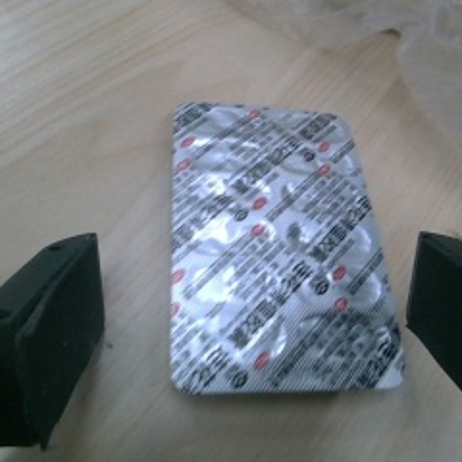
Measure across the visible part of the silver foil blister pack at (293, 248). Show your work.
Actual size ≈ 5.6 cm
Endpoints: (172, 248), (380, 248)
Size in the image = 380 − 172 = 208 px
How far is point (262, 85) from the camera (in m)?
0.152
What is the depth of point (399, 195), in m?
0.138
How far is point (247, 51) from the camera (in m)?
0.159
